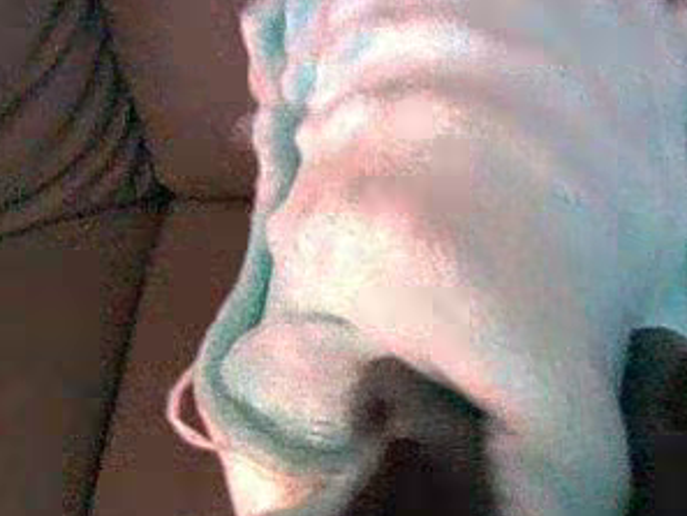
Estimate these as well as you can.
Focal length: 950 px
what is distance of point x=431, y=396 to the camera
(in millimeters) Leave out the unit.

83

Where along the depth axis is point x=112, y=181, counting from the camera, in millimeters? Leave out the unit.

500

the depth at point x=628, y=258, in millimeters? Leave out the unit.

100

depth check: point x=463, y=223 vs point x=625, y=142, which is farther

point x=625, y=142

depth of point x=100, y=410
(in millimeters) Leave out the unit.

452

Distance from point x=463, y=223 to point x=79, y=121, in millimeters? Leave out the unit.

424

